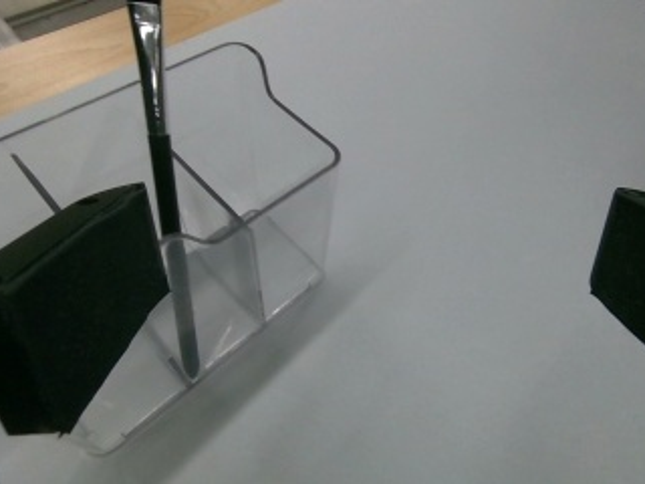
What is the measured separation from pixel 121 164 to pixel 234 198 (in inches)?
2.60

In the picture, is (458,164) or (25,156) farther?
(458,164)

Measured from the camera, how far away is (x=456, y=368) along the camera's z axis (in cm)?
20.3

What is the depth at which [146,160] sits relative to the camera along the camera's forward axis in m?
0.171

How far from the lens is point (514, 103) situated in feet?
1.032

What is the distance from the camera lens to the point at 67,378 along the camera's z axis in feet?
0.212

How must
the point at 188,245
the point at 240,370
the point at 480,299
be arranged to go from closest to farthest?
the point at 188,245 < the point at 240,370 < the point at 480,299

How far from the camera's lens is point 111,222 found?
7.4 cm

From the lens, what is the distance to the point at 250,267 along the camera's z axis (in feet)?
0.518

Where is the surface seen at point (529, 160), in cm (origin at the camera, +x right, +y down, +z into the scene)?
(13.8, -5.5, 28.3)

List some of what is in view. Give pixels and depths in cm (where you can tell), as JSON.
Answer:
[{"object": "clear holder", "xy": [228, 251]}, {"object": "brush", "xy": [166, 202], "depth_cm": 16.1}]

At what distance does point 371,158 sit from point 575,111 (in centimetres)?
16.7

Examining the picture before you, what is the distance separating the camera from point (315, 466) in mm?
178

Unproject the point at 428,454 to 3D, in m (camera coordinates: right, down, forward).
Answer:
(0.045, 0.090, 0.181)

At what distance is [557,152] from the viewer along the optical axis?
0.947 feet

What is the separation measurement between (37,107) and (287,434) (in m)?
0.255

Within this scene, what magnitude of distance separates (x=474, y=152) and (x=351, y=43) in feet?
0.460

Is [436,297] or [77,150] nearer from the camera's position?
[77,150]
